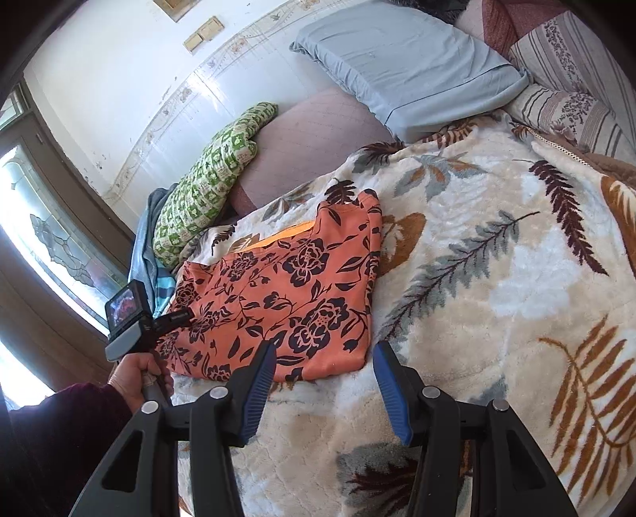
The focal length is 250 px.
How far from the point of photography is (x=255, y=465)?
7.42 inches

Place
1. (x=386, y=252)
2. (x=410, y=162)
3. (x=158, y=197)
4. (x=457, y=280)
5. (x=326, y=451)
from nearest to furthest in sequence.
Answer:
(x=326, y=451) < (x=457, y=280) < (x=386, y=252) < (x=410, y=162) < (x=158, y=197)

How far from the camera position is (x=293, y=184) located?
0.63m

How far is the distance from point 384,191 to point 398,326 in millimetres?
254

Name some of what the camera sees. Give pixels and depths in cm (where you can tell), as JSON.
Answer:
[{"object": "leaf-print blanket", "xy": [497, 278], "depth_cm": 19.0}, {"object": "dark sleeve", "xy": [59, 430]}]

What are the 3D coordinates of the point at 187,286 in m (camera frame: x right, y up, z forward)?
(-0.306, -0.014, 0.497)

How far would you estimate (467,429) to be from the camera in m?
0.06

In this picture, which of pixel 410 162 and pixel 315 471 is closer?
pixel 315 471

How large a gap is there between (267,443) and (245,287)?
23.8 centimetres

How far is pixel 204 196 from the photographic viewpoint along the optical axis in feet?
2.00

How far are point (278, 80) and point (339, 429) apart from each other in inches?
38.37

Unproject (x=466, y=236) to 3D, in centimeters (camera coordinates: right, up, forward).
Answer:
(16.6, 5.1, 24.6)

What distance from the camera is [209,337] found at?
0.33m

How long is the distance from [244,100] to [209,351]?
0.88m

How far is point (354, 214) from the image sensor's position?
0.34 meters

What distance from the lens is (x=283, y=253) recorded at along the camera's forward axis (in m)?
0.39

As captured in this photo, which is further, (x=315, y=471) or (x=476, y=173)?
(x=476, y=173)

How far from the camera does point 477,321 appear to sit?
178 mm
